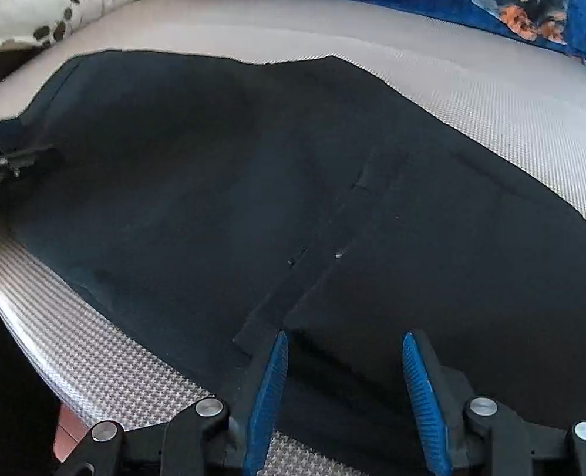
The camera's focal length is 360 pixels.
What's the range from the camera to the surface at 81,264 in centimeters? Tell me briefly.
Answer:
Roughly 16.1cm from the viewpoint.
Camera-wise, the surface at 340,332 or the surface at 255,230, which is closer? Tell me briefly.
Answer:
The surface at 340,332 is the nearer one.
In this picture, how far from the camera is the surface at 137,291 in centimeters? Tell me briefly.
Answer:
Its depth is about 14.9cm.
